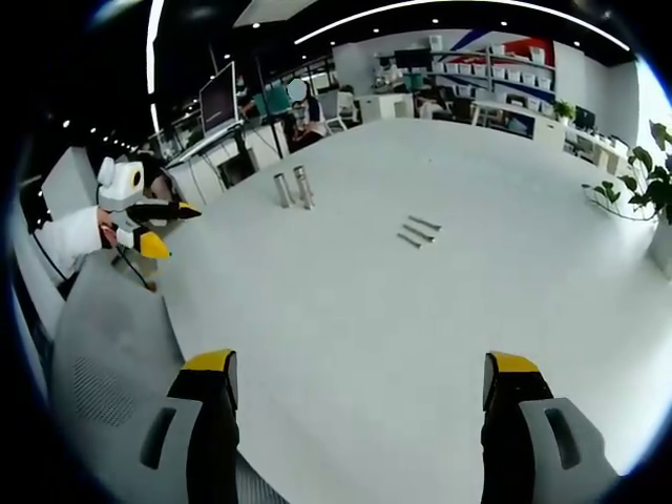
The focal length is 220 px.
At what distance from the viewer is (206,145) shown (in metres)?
0.54

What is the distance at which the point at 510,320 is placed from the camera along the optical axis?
0.17 metres

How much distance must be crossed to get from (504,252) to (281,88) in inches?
79.69

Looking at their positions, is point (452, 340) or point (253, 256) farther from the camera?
point (253, 256)

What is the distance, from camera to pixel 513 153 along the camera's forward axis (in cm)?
47.6

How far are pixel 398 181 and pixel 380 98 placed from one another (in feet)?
10.76

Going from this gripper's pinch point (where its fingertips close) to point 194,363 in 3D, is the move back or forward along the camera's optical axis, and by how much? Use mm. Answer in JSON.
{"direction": "back", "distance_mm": 63}

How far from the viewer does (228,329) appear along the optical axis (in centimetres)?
22.2

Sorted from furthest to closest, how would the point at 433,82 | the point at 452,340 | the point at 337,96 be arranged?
the point at 433,82 > the point at 337,96 > the point at 452,340

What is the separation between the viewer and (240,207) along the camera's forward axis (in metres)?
0.46

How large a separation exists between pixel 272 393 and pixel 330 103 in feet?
9.49

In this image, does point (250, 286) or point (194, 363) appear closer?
point (194, 363)

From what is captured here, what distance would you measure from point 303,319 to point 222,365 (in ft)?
0.51

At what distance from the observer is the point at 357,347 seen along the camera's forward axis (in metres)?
0.19

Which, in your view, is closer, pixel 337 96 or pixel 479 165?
pixel 479 165

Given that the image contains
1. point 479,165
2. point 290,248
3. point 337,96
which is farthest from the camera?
point 337,96

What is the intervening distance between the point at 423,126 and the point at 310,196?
2.238 feet

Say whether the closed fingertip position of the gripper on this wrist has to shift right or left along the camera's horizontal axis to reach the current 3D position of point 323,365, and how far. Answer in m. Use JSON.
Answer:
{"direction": "left", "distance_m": 0.026}

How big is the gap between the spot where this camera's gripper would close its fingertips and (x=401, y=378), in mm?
63

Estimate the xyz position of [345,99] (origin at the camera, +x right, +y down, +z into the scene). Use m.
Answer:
(-0.046, -2.473, 2.868)

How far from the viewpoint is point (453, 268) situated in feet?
0.76

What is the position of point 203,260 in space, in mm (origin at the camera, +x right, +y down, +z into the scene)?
(-257, 7, 334)

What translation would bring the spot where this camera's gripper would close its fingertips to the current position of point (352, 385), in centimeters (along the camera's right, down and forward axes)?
(-0.1, 4.4, 3.6)

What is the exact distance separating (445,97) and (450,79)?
0.80 meters

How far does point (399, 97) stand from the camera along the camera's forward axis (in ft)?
9.90

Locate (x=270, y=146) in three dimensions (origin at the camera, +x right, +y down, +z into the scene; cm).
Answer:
(-78.2, -110.1, 193.4)

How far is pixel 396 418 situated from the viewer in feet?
0.44
